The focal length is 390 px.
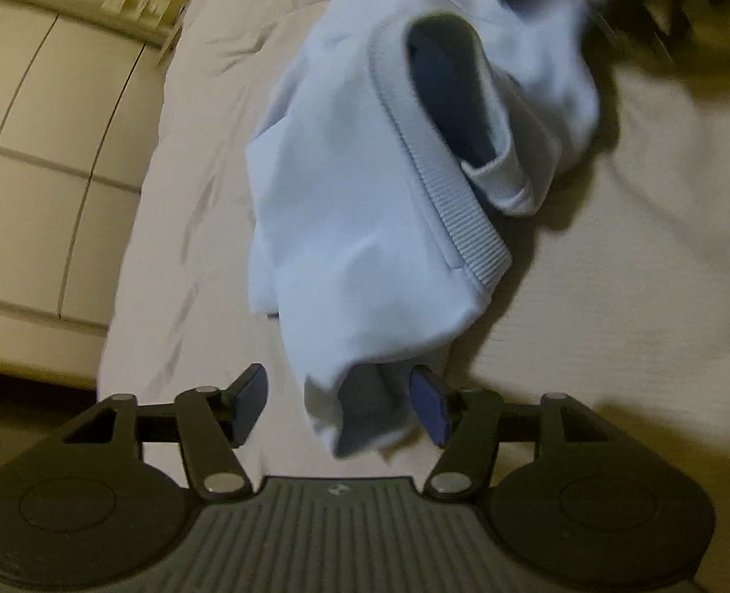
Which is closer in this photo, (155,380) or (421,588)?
(421,588)

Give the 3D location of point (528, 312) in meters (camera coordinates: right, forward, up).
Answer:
(0.069, 0.154, -0.007)

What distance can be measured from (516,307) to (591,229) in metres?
0.047

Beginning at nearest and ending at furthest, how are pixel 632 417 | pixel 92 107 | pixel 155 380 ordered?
pixel 632 417, pixel 155 380, pixel 92 107

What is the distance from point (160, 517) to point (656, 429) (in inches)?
6.18

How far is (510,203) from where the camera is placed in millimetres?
138

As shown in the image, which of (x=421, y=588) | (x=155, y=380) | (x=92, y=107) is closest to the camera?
(x=421, y=588)

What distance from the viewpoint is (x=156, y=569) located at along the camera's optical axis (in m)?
0.038

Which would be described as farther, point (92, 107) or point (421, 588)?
point (92, 107)

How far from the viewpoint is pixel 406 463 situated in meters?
0.188

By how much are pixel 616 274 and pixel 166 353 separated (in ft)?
1.868

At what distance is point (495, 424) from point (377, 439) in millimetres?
106

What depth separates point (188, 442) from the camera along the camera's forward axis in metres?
0.073

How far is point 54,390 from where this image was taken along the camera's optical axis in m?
1.962

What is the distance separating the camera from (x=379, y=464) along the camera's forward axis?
7.93 inches

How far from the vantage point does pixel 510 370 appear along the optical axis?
15.5 cm

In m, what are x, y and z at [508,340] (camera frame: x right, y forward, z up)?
(0.062, 0.158, -0.019)

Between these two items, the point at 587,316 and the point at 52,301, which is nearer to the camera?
the point at 587,316

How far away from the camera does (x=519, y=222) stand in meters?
0.164

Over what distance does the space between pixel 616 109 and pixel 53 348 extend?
86.94 inches

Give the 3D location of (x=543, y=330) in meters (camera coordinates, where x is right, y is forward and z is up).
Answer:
(0.074, 0.147, -0.014)

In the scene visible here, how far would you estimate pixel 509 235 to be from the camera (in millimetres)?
166

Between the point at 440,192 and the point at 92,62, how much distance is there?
218.3 centimetres
